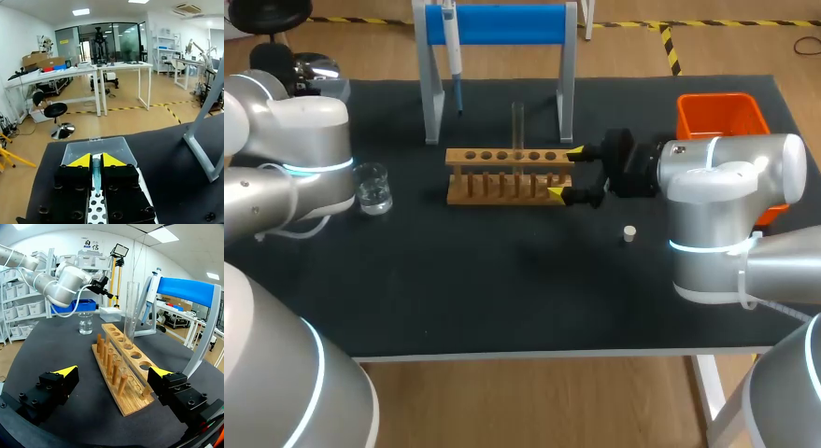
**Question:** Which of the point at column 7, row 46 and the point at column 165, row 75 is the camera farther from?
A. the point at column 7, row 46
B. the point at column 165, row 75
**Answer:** B.

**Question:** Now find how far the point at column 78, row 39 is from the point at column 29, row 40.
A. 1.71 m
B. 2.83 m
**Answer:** B.

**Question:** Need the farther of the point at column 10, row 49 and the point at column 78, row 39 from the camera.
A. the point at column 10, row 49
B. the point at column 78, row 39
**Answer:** B.

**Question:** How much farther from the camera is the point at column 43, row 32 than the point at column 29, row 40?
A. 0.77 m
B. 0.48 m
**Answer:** A.

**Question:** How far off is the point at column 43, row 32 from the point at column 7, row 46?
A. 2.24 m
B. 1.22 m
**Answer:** A.

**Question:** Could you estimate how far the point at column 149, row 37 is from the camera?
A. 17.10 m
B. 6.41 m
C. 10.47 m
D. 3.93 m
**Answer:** D.

